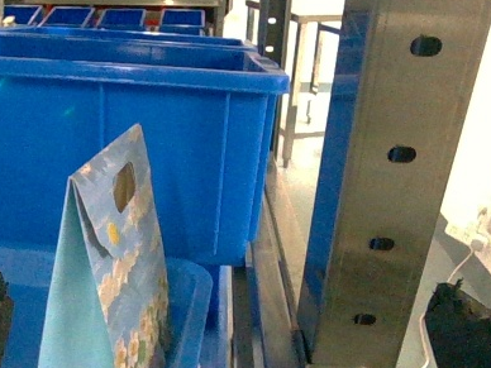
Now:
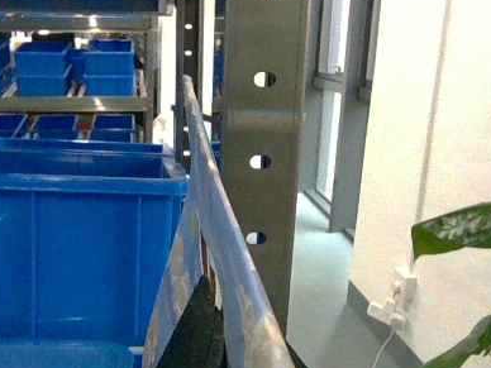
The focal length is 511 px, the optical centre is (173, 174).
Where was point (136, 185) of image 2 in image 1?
[224, 79]
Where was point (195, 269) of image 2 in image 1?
moved
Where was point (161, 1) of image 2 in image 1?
out of view
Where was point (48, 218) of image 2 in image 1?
[119, 114]
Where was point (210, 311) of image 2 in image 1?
on the gripper
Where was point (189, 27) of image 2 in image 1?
out of view
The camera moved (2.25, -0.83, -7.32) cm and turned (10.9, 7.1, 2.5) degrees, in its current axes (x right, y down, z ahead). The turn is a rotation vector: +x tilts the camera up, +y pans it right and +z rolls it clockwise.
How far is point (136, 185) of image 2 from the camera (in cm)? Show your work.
Match in image 1: (224, 79)
Lens distortion: small
Corrected for the turn = (224, 79) rotated by (-10.9, -7.1, -2.5) degrees = (158, 177)
Parallax in x = 158 - 136 = 22 px
Pixels from centre = 158 - 173 = -15 px
Depth = (focal length · move right - pixels from centre · move ahead) / parallax = (511 · 2.25 - (-15) · (-7.32)) / 22 = (1149.75 - 109.8) / 22 = 1039.95 / 22 = 47.3 cm
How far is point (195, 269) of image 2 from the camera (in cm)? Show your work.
Match in image 1: it moved, so can't triangulate
Estimated depth ≈ 14.0 cm
